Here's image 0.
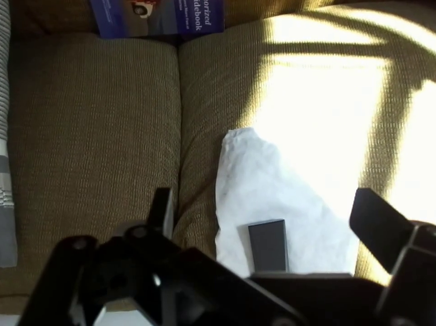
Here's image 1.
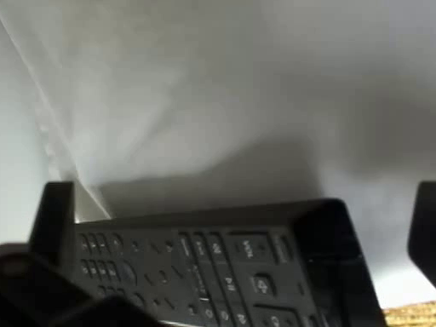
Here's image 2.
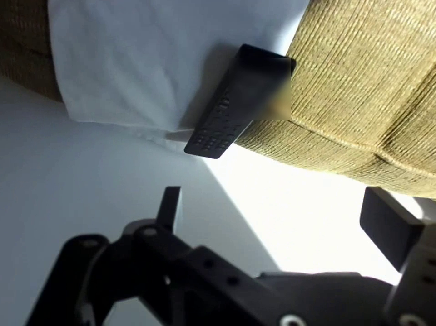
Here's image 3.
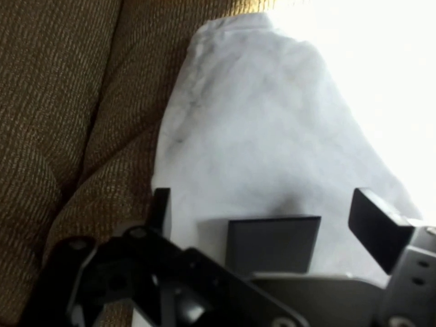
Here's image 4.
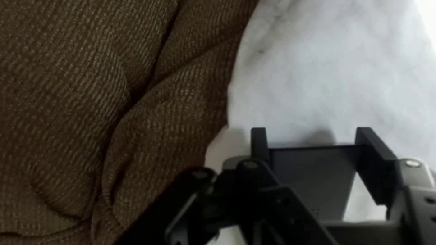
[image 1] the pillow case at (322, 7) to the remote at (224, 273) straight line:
3.7 in
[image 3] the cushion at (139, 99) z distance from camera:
9.5 in
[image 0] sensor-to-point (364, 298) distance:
3.5 in
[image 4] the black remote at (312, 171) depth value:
6.7 in
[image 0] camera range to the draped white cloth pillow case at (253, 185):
17.5 in
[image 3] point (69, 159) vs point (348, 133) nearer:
Point (348, 133)
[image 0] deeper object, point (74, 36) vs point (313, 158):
Point (74, 36)
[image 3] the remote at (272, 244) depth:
7.3 in
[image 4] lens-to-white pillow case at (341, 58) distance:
7.2 in
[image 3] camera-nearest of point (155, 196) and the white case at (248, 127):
Point (155, 196)
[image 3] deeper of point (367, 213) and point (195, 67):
Point (195, 67)
